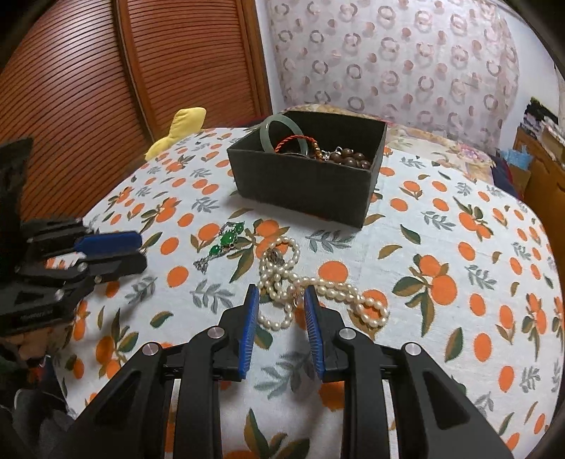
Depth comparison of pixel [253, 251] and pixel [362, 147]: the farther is pixel [362, 147].
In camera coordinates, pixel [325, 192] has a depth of 16.4 centimeters.
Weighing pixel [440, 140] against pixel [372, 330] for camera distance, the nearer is pixel [372, 330].
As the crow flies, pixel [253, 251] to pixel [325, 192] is 7.3 centimeters.
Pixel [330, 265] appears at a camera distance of 15.5 centimeters.
